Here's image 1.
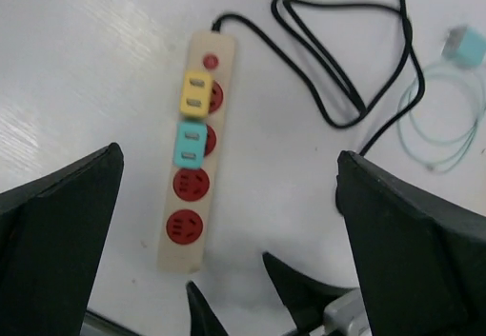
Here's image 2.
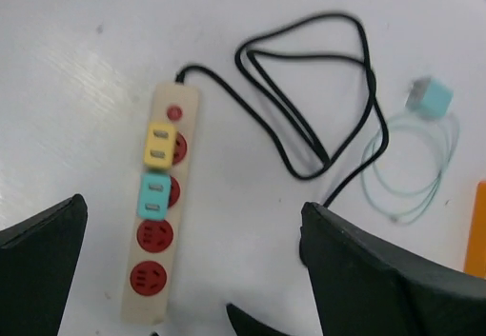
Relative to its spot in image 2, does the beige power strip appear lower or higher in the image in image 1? Higher
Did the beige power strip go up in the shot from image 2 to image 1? Yes
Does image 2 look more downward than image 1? No
